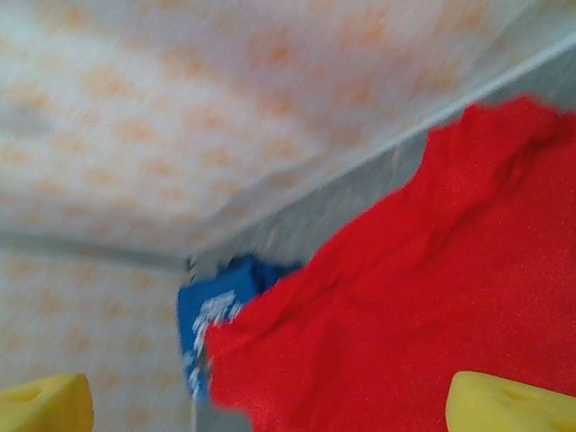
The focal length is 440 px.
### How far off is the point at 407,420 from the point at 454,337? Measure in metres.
0.107 metres

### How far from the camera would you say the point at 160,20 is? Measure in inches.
15.8 inches

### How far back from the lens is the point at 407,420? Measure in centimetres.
47.2 centimetres

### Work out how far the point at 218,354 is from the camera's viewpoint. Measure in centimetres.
67.6 centimetres

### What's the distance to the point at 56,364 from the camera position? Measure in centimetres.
78.8 centimetres

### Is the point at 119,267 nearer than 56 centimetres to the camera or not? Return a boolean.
false

